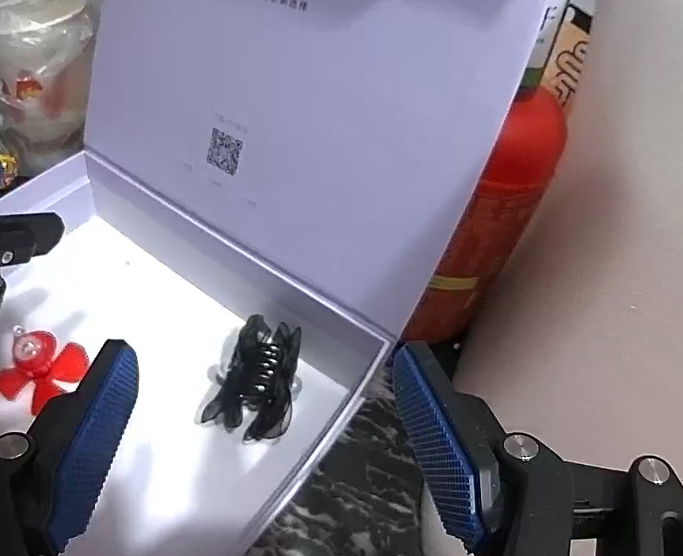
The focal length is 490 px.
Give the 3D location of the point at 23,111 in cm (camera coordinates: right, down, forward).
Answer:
(-22.7, -11.6, 28.2)

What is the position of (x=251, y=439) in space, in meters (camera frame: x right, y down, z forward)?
(-0.041, 0.079, 0.225)

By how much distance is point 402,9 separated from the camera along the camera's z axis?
16.1 cm

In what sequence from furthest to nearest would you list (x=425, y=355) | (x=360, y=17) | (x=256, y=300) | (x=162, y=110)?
(x=256, y=300) → (x=162, y=110) → (x=360, y=17) → (x=425, y=355)

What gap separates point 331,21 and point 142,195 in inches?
5.99

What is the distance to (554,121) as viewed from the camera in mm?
205

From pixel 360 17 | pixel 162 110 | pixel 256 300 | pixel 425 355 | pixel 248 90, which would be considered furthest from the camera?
pixel 256 300

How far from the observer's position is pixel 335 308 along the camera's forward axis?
0.756 feet

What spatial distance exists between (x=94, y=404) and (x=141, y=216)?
213 mm

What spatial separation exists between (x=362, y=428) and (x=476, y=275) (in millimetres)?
100

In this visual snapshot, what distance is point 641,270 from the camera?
124 mm

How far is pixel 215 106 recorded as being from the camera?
8.44 inches

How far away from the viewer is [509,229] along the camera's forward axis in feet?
0.74

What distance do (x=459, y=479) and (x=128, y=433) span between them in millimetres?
193

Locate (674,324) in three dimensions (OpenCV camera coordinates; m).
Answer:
(0.091, 0.015, 0.110)

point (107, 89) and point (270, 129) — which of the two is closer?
point (270, 129)

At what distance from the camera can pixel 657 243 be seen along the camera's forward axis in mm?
119

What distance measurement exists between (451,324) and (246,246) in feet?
0.41

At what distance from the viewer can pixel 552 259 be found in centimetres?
18.8

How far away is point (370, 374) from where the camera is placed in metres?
0.21

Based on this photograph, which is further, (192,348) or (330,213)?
(192,348)

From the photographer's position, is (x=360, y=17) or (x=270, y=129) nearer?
(x=360, y=17)

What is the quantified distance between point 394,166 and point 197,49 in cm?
11.1
